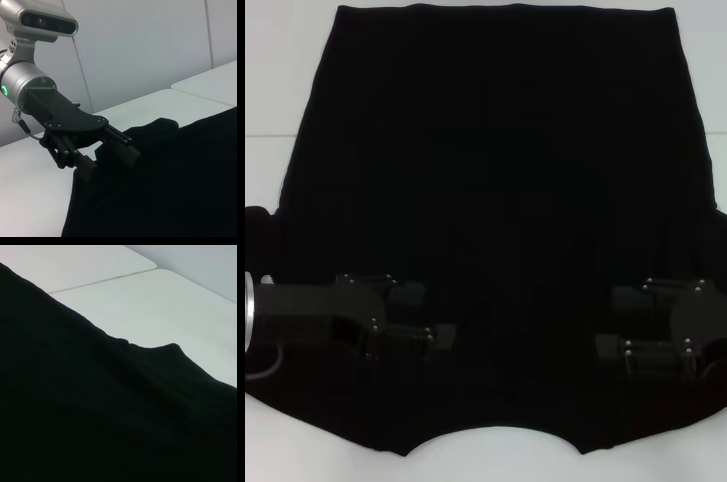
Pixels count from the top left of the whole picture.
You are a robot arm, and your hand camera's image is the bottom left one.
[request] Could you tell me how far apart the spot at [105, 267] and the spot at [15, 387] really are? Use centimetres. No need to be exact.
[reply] 42 centimetres
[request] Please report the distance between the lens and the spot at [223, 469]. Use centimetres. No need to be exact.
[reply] 40 centimetres
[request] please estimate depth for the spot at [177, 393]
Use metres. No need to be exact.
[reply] 0.47 metres
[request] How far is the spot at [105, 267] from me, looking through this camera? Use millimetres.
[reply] 781 millimetres
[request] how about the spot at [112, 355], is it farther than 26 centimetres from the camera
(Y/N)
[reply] Y
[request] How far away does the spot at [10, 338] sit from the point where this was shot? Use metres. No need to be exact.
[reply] 0.47 metres
